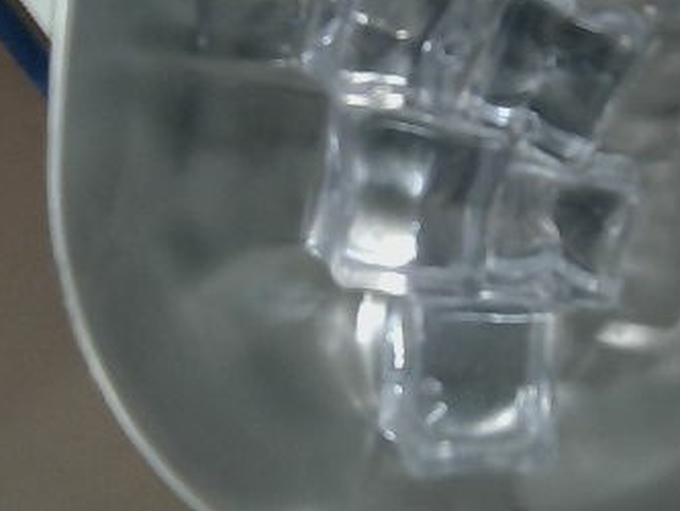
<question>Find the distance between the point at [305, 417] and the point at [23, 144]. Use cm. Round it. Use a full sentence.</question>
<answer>The point at [23, 144] lies at a distance from the point at [305, 417] of about 20 cm.</answer>
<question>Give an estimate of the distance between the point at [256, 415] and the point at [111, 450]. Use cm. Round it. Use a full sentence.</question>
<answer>Measured point to point, the point at [256, 415] and the point at [111, 450] are 19 cm apart.</answer>
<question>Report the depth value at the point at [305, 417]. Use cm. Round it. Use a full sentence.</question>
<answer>Relative to the camera, the point at [305, 417] sits at a depth of 16 cm.</answer>
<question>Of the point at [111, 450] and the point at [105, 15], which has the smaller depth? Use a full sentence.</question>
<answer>Of the point at [111, 450] and the point at [105, 15], nearest the camera position is the point at [105, 15].</answer>
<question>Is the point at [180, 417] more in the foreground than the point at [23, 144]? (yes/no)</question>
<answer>Yes.</answer>
